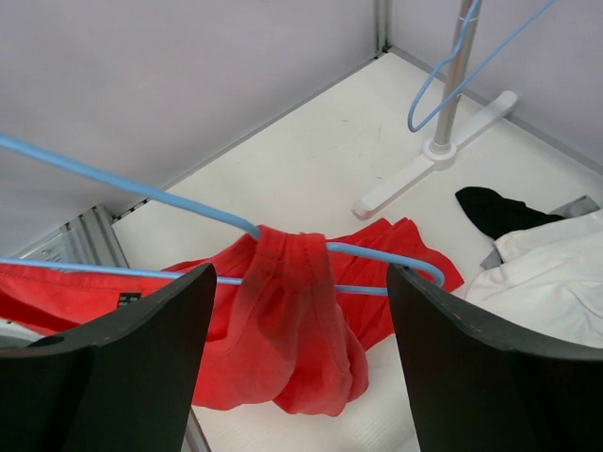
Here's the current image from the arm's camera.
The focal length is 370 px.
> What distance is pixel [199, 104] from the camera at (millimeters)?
716 millimeters
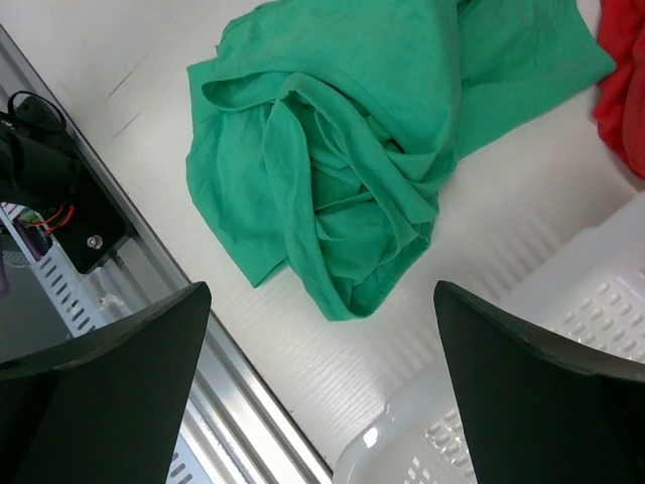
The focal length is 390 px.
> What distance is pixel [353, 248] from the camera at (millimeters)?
301 millimeters
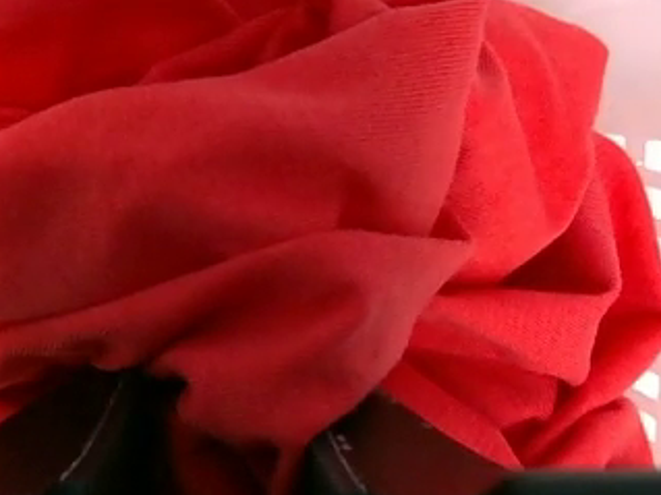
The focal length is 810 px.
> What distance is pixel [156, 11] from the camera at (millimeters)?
102 millimeters
